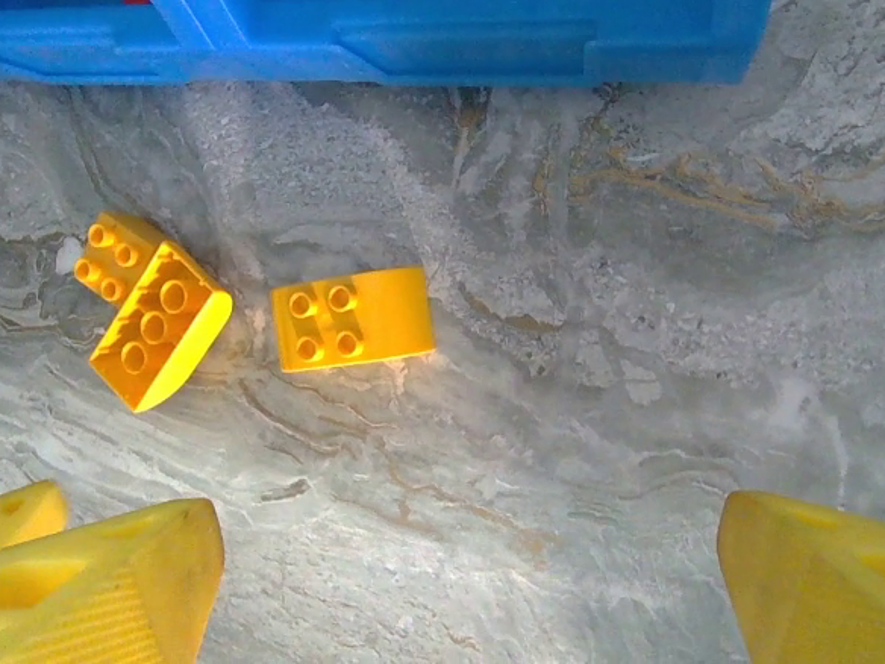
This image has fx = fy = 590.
Question: Which direction, left or right, should a viewer glance to move from the yellow lego seen at (369, 316) over to the yellow block seen at (175, 314) in this picture?
Answer: left

Question: In an image editor, if I drag the yellow block seen at (175, 314) horizontally until it overlaps the gripper, which direction, right or left, do I drag?
Answer: right

